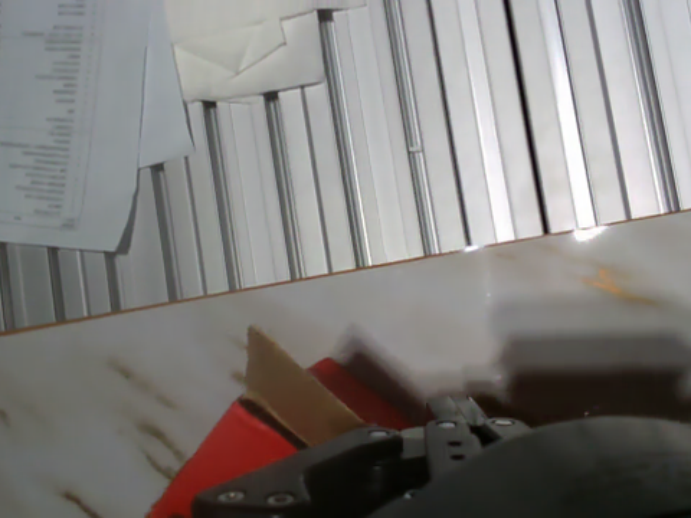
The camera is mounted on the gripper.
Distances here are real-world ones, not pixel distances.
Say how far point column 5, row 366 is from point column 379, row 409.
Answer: 10.9 inches
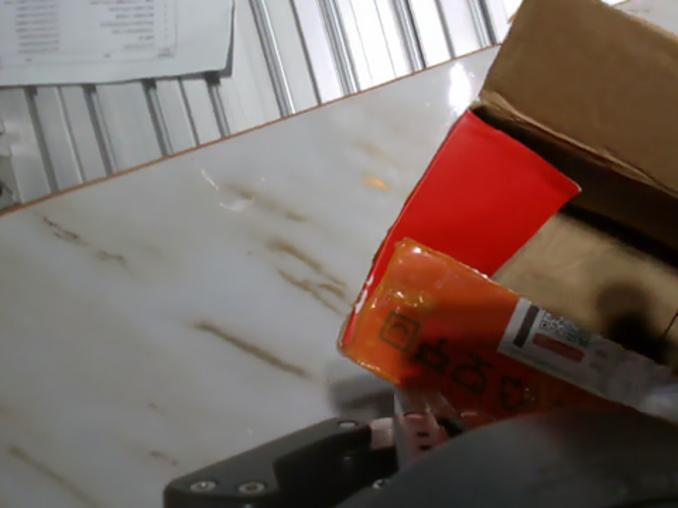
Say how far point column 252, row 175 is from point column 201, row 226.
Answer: 2.0 inches
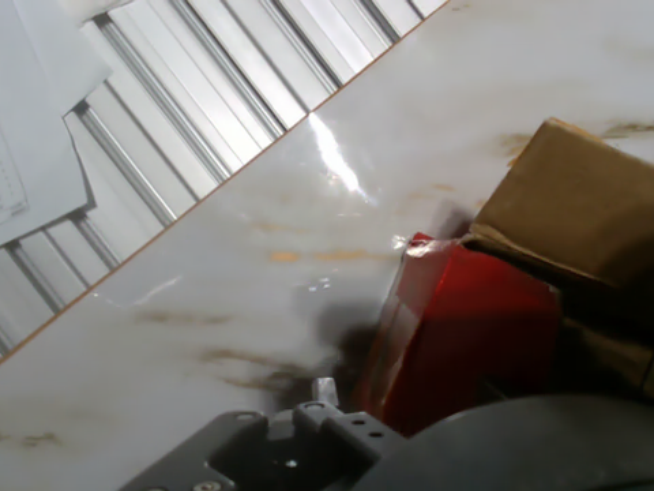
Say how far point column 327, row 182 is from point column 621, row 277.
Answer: 7.6 inches
